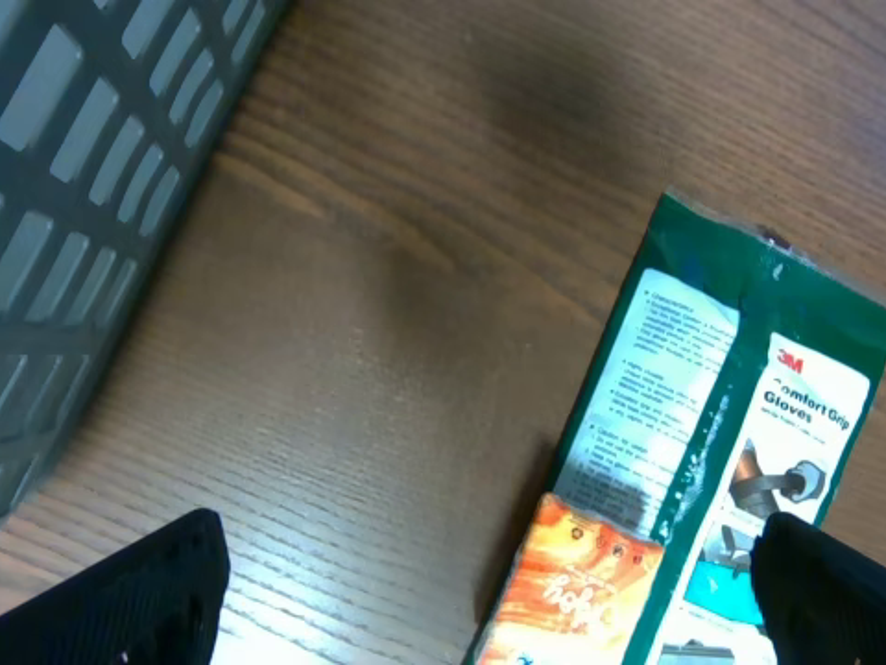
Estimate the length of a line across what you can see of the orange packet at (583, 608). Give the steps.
Actual size: about 5.2 cm
Edge pixels: (510, 577), (632, 629)
Size in pixels = sqrt((632 - 510)^2 + (629 - 577)^2) = 133 px
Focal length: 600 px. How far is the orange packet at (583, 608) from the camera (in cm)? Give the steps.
Depth = focal length * actual size / size in pixels = 600 * 5.2 / 133 = 23.5 cm
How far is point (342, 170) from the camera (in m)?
0.276
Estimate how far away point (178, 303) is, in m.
0.260
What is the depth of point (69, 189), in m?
0.152
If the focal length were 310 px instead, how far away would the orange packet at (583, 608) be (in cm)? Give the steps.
Depth = focal length * actual size / size in pixels = 310 * 5.2 / 133 = 12.1 cm
